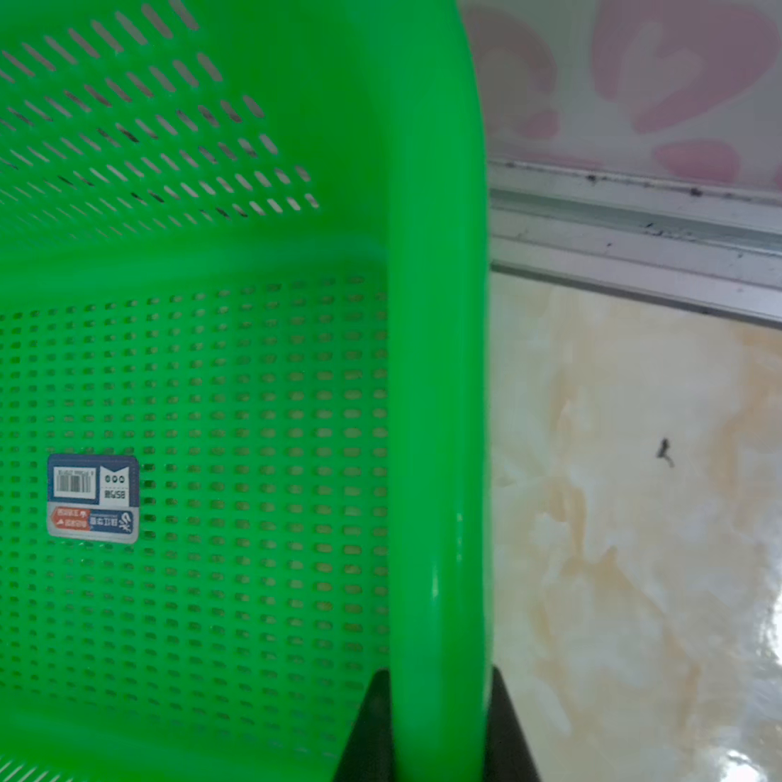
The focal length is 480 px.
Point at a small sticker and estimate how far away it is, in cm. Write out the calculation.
Pixel: (93, 483)
Edge pixels: (92, 539), (94, 455)
Span in the image = sqrt((94 - 92)**2 + (539 - 455)**2) = 84 px
Actual span ~ 3.4 cm
Distance from the camera = focal length * actual span / span in the image = 480 * 3.4 / 84 = 19.4 cm
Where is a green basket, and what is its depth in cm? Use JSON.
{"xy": [117, 228], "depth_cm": 17.9}
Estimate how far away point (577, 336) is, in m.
0.16
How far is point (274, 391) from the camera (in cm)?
18.1
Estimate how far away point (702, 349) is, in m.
0.15
